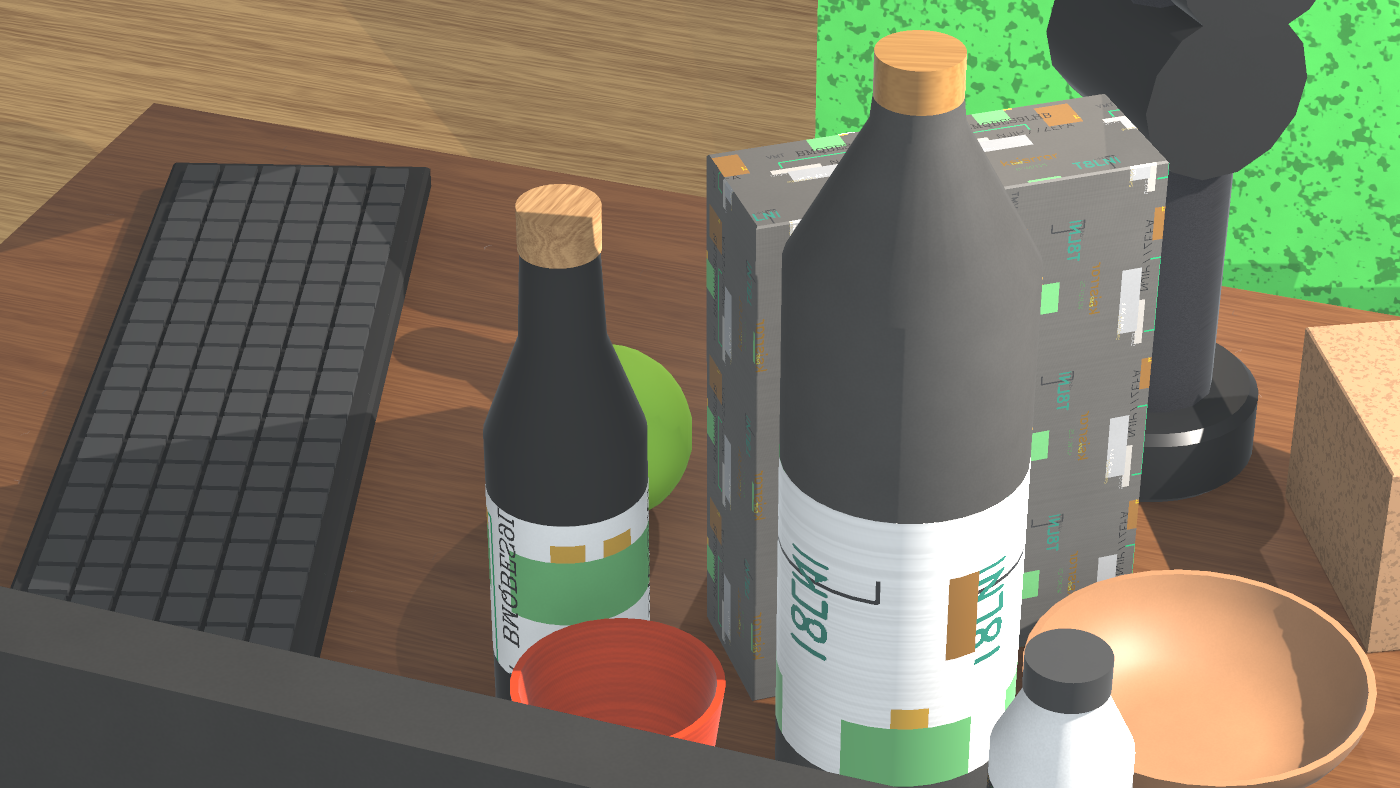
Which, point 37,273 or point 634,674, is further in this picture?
point 37,273

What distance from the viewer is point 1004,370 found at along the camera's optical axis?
40.55 inches

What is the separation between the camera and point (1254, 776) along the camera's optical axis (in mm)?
1172

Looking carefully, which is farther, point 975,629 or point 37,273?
point 37,273

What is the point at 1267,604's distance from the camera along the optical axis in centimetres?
122.1

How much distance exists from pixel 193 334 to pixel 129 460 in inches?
4.04

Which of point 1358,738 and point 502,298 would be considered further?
point 502,298

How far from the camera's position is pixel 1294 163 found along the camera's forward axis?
2.374 meters

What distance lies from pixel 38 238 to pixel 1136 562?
576 mm

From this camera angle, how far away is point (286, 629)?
4.033ft

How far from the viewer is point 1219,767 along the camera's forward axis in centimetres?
117.6

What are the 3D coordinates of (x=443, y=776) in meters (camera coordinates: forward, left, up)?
(0.619, 0.051, -0.076)

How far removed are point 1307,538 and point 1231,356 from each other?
0.099 m

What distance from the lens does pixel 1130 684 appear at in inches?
47.95

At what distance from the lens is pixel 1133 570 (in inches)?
50.79

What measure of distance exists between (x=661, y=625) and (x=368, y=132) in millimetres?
2330

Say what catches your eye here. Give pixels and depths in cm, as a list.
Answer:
- bottle [563,444]: 110.3 cm
- keyboard [235,403]: 136.8 cm

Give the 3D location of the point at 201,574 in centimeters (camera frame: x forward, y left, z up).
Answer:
(126.0, 20.3, -7.3)
